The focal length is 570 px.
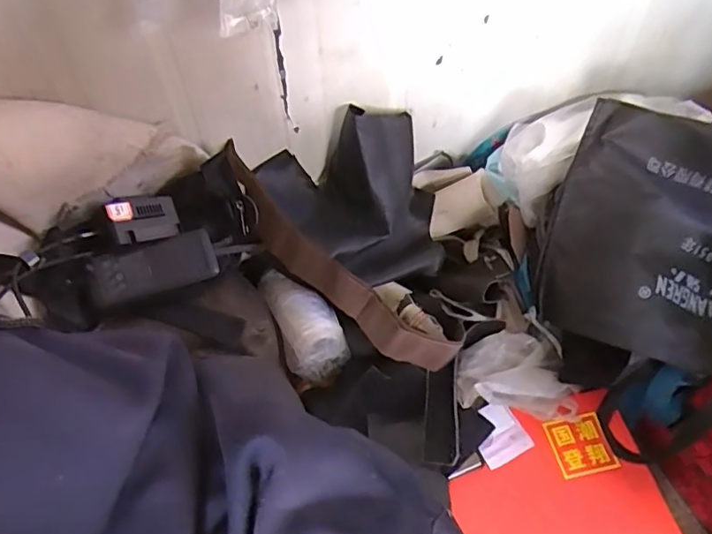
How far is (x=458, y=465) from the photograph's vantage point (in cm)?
61.3

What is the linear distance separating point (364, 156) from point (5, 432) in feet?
1.685

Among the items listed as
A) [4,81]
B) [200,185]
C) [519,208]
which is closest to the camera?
[4,81]

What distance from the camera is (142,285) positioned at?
59.2 centimetres

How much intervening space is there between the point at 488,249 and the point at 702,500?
1.255ft

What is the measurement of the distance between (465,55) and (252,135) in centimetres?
28.5

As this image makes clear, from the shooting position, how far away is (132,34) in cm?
59.8

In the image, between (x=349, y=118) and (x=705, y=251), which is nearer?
(x=705, y=251)

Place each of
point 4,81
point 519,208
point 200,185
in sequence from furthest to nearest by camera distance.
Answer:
point 519,208 → point 200,185 → point 4,81

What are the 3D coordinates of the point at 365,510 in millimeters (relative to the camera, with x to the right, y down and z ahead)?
(4, 116, 268)

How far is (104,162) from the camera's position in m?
0.599

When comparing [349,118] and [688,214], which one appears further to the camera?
[349,118]

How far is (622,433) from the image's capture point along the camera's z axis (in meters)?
0.598

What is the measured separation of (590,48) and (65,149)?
2.017ft

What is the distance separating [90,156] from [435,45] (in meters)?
0.394

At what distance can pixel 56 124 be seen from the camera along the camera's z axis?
57.9 cm

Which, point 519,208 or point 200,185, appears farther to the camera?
point 519,208

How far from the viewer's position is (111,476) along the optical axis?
0.246 m

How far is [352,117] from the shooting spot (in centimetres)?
68.2

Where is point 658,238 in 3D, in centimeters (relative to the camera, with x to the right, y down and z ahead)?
(30.7, -2.9, 59.0)

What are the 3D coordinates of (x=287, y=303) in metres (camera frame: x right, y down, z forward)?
(-0.090, 0.047, 0.740)

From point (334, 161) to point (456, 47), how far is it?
0.648 ft

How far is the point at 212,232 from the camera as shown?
65.5 centimetres
